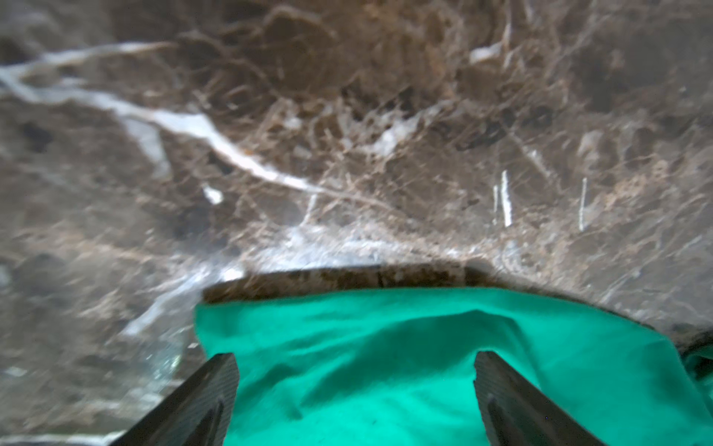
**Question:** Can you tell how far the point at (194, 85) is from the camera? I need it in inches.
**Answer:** 3.0in.

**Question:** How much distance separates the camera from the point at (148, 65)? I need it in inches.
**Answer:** 2.8in.

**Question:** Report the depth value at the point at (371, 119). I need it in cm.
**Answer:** 8.7cm.

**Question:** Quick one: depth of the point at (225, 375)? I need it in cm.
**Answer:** 8.7cm.

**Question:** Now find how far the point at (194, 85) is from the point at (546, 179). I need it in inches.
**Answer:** 5.4in.

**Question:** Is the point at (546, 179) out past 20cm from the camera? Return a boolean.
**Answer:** False

